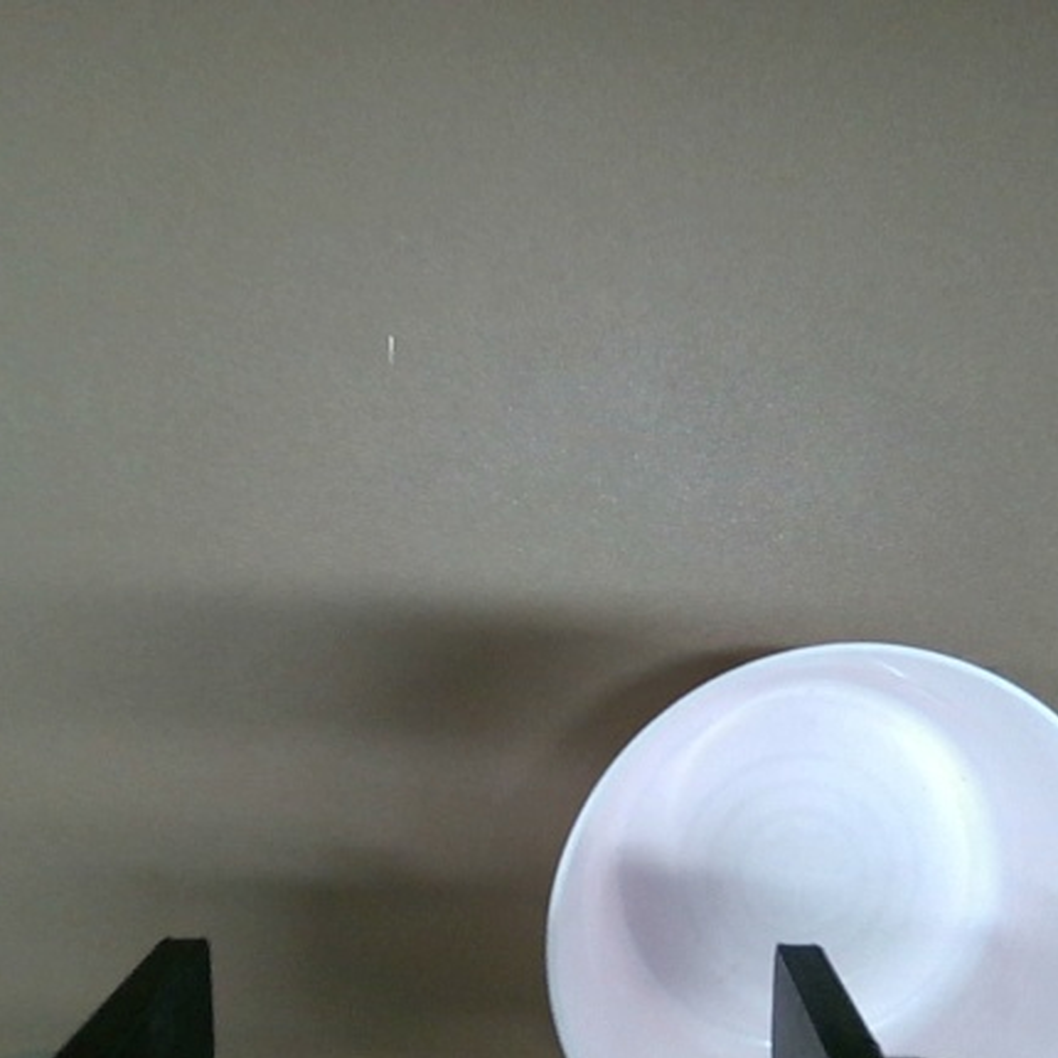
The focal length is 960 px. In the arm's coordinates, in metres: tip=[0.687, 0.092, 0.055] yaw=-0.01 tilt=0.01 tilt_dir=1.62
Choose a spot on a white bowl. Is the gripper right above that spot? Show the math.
White bowl: pixel (874, 800)
Going straight down, the gripper lands at: (513, 844)
Offset right in the picture ≈ 0.085 m
Offset up in the picture ≈ 0.009 m
Picture right, in the arm's axes = (cos(yaw), sin(yaw)) = (cos(-0.01), sin(-0.01)) = (1.000, -0.010)
Picture up, in the arm's axes = (-sin(yaw), cos(yaw)) = (0.010, 1.000)
Move = offset right × picture right + offset up × picture up = 0.085 × (1.000, -0.010) + 0.009 × (0.010, 1.000) = (0.085, 0.008) m
New position = tip + move = (0.687, 0.092) + (0.085, 0.008) = (0.772, 0.100) m
Length of the move = √(0.085² + 0.008²) = 0.085 m
Lined up (within 0.02 m)? 0.085 ≥ 0.02, so no
